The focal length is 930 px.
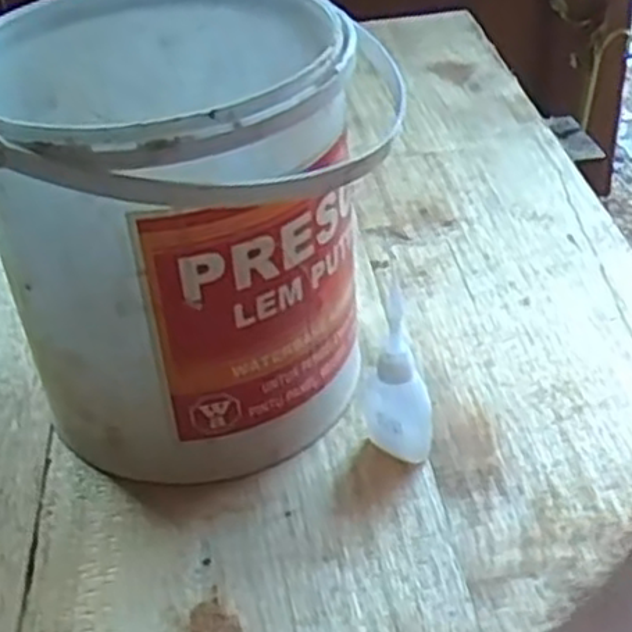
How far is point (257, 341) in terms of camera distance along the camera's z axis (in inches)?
16.36

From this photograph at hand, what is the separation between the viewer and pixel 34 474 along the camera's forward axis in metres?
0.469

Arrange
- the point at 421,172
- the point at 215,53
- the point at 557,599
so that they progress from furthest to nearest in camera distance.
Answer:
the point at 421,172, the point at 215,53, the point at 557,599

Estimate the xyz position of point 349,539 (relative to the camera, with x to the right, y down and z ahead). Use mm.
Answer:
(15, 101, 424)

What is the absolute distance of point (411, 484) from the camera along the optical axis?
0.448 metres

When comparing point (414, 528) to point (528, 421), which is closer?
point (414, 528)

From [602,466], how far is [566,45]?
3.709 ft

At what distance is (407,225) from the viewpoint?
62.7 centimetres

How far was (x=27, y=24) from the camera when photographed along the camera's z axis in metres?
0.465

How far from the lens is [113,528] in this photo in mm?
435

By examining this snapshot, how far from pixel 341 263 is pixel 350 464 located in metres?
0.100

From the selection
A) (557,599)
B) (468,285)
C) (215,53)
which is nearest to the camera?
(557,599)

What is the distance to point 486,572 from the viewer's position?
1.332 ft

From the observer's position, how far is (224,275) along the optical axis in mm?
386

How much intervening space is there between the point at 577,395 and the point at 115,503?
0.240 m

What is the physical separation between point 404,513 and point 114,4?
0.295 m

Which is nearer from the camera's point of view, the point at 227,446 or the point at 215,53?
the point at 227,446

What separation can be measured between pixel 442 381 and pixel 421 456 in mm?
62

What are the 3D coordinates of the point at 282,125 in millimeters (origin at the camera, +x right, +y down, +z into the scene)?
(-13, -73, 359)

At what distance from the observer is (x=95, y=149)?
0.342 metres

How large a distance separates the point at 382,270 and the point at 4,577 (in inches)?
11.46

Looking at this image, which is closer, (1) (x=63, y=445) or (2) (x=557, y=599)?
(2) (x=557, y=599)

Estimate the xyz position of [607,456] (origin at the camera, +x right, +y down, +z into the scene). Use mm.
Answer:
(140, 67, 455)
